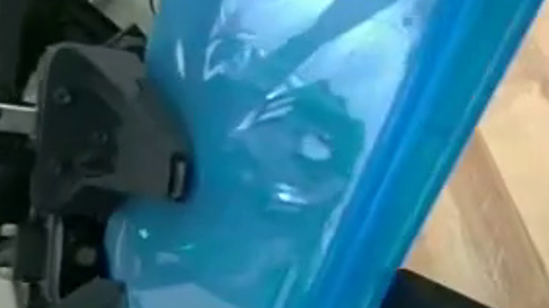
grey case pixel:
no grey case in this image
held case pixel:
350,86
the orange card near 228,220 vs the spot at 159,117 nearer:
not in frame
